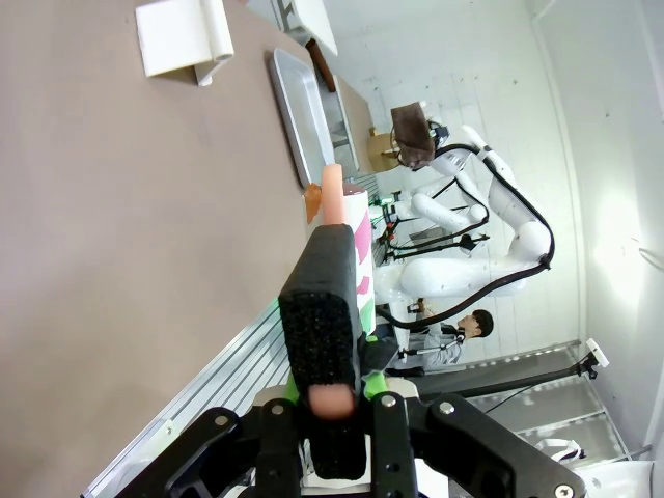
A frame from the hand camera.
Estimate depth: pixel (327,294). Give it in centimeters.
about 10 cm
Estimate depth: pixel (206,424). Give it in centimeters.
about 10 cm
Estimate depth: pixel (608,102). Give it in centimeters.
about 225 cm
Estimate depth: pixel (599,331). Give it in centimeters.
about 339 cm
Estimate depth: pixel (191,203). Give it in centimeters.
about 44 cm
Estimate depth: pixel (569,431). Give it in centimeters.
about 301 cm
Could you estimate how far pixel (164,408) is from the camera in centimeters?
about 33 cm
